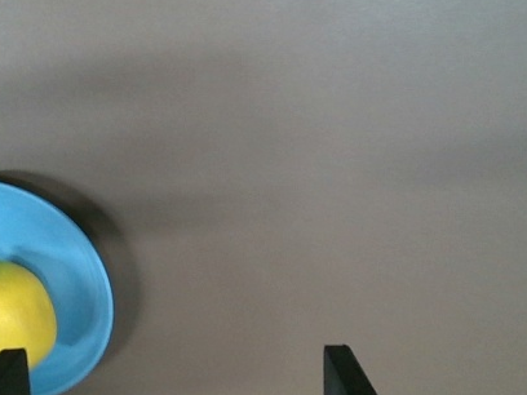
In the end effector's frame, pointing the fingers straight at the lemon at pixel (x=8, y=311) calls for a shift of 0.133 metres to the left and 0.064 metres down.
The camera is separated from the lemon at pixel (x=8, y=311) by 0.358 metres.
